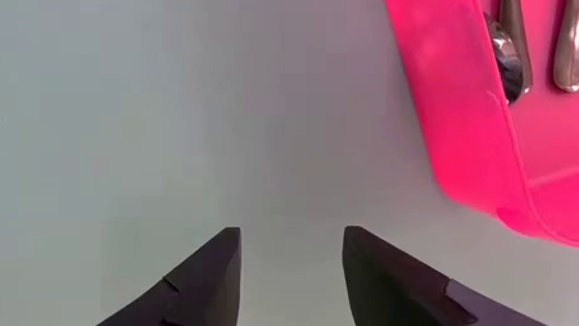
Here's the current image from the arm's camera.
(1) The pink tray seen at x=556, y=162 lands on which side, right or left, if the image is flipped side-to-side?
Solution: Left.
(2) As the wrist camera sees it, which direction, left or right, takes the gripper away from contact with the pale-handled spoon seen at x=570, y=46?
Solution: Left.
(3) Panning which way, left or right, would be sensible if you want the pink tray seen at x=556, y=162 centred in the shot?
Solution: Right.
